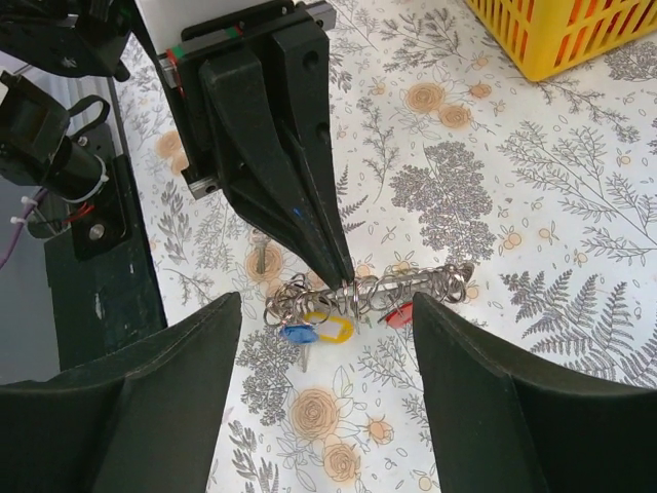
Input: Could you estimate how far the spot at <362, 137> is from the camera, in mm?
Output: around 421 millimetres
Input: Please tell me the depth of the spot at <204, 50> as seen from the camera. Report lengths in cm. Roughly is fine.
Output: around 15 centimetres
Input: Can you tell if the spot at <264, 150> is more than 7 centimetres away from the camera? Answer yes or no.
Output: yes
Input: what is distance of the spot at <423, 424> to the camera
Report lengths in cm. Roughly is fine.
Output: around 31 centimetres
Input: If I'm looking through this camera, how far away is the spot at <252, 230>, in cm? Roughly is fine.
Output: around 41 centimetres
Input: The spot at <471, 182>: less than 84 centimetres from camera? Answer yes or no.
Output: yes
